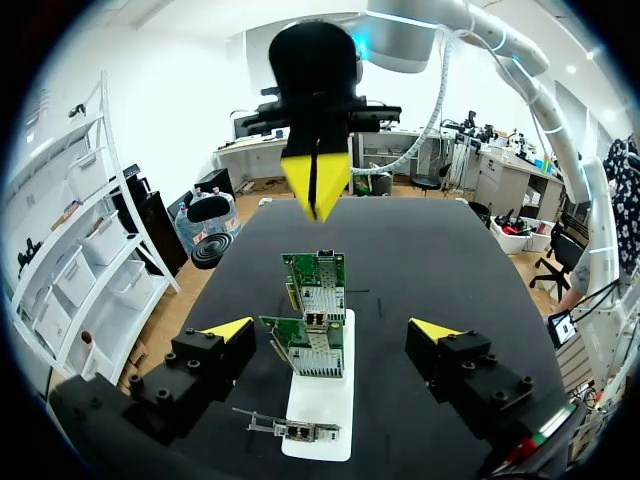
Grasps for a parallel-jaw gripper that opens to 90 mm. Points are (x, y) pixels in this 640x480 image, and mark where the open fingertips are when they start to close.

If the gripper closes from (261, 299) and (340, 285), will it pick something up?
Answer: No

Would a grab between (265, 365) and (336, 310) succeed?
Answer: Yes

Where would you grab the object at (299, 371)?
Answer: [[258, 344], [353, 333]]

